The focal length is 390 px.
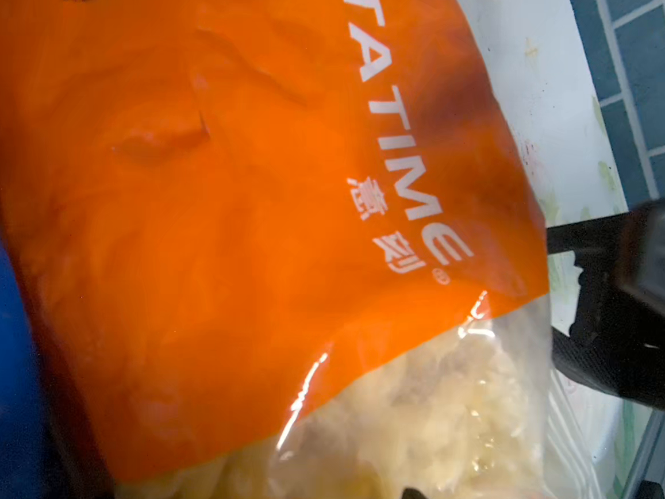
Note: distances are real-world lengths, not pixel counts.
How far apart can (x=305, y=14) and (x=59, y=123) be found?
75 mm

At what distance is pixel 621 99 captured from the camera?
1.579ft

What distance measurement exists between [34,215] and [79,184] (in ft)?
0.034

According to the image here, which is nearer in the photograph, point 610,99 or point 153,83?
point 153,83

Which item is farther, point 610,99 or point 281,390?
point 610,99

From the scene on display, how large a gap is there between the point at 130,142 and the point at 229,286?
3.5 cm

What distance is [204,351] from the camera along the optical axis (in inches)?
2.92

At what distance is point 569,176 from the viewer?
36.6cm

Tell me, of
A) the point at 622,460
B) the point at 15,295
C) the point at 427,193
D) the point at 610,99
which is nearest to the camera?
the point at 15,295

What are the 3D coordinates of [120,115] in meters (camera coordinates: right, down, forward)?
(-0.044, -0.026, 0.076)

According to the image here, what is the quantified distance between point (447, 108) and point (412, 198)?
4.3 cm

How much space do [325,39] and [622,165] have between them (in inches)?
19.23

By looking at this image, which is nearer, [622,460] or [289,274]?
[289,274]

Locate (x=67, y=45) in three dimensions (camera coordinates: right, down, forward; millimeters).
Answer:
(-55, -40, 75)

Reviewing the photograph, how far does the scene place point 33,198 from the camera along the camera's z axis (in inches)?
2.65

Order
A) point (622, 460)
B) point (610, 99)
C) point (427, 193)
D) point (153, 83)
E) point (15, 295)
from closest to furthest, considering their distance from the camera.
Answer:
point (15, 295) < point (153, 83) < point (427, 193) < point (622, 460) < point (610, 99)

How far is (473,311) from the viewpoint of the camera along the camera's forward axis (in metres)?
0.120

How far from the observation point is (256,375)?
0.257ft

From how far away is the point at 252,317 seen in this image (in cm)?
8.0

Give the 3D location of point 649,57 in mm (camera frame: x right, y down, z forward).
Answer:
(295, -169, 460)

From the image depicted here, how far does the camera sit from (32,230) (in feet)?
0.218

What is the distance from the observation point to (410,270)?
108 millimetres

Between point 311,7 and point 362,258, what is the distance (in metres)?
0.071
